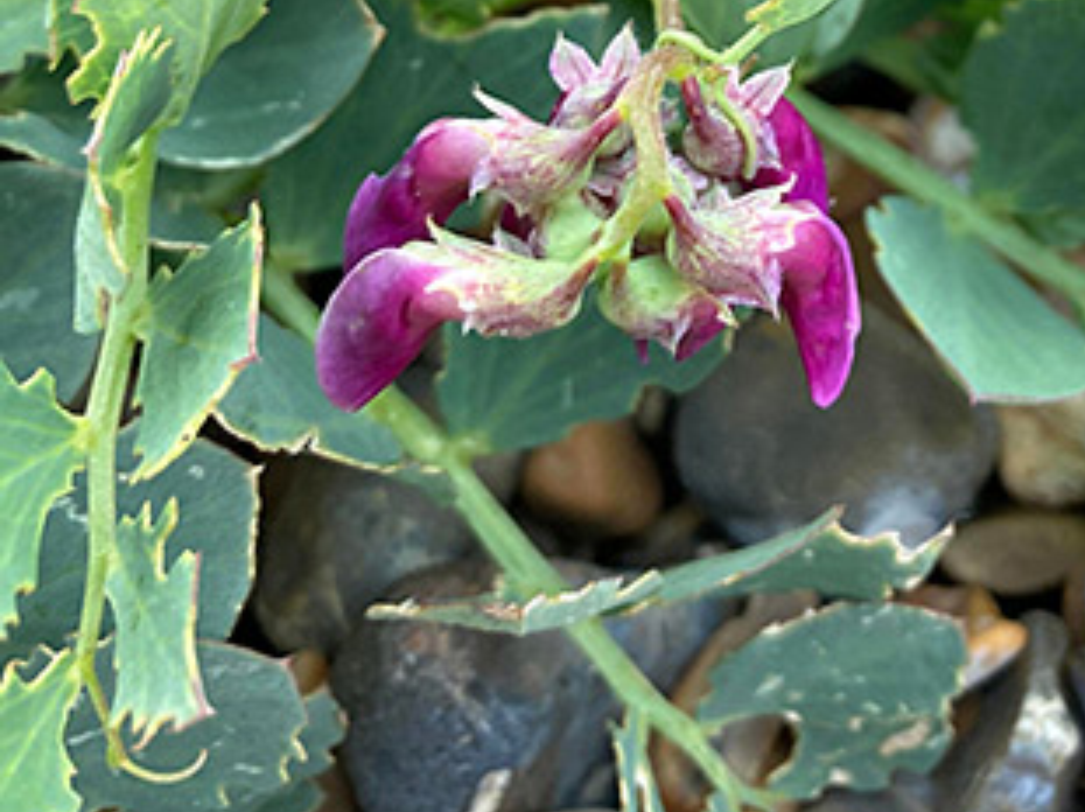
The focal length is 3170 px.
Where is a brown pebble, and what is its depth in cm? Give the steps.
Pixel: (596, 481)
Opposite edges: (523, 470), (663, 491)
Apparent size = sqrt((663 - 523)**2 + (491 - 470)**2) = 142 px
Physical size ~ 1.9 cm
Depth = focal length * physical size / apparent size = 3170 * 1.9 / 142 = 42.4 cm
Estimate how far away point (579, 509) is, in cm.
41.8
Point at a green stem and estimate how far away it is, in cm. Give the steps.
Pixel: (113, 411)
Opposite edges: (113, 754), (141, 145)
Apparent size = sqrt((141 - 113)**2 + (754 - 145)**2) = 610 px
Physical size ~ 6.5 cm
Depth = focal length * physical size / apparent size = 3170 * 6.5 / 610 = 33.8 cm
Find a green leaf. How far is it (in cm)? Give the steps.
Pixel: (404, 110)
Opposite edges: (267, 218), (600, 12)
Apparent size = sqrt((600 - 267)**2 + (218 - 12)**2) = 392 px
Physical size ~ 4.8 cm
Depth = focal length * physical size / apparent size = 3170 * 4.8 / 392 = 38.8 cm
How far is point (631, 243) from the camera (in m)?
0.306
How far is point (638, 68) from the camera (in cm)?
30.4
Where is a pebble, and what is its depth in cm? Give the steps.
Pixel: (481, 719)
Opposite edges: (348, 768), (715, 617)
Apparent size = sqrt((715 - 348)**2 + (768 - 617)**2) = 397 px
Physical size ~ 4.9 cm
Depth = focal length * physical size / apparent size = 3170 * 4.9 / 397 = 39.1 cm
